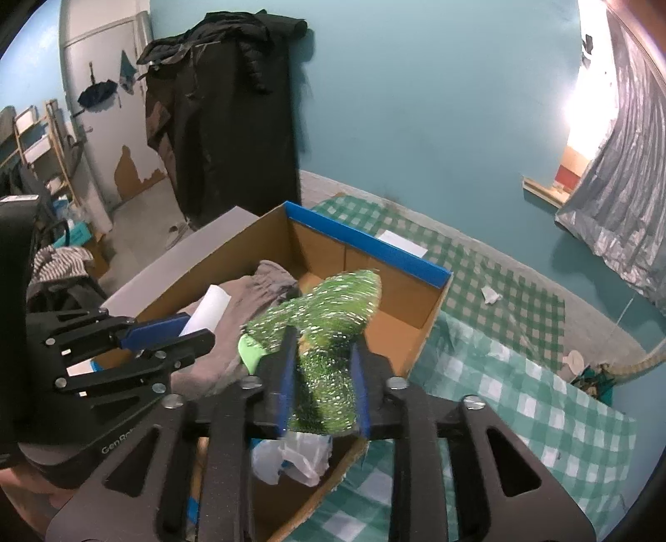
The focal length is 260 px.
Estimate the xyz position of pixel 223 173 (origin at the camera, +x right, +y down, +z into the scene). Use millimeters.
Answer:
(-403, -394, 945)

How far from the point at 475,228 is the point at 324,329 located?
3.169 feet

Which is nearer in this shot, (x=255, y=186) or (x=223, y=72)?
(x=223, y=72)

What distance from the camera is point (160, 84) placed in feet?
2.885

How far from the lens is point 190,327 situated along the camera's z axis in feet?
0.537

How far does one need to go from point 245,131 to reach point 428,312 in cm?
97.7

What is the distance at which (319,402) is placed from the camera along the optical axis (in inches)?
4.10

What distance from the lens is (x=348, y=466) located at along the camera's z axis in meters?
0.126

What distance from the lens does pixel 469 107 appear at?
60.0cm

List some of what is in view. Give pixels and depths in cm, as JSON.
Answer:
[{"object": "green-and-white checked cloth", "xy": [499, 375], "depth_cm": 25.8}, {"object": "white-blue plastic bag", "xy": [291, 456], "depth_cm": 14.8}, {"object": "glittery green scrubber", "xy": [333, 317], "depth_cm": 11.2}]

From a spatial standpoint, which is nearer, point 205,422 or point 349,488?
point 205,422

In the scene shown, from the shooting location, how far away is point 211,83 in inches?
26.63

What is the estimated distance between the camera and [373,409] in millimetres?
68

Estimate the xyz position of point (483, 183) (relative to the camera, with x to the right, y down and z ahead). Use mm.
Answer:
(562, -301, 730)

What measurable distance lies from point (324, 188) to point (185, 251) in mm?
952

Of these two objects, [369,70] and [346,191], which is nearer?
[369,70]

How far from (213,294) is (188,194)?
3.575ft

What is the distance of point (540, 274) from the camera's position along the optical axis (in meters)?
0.731
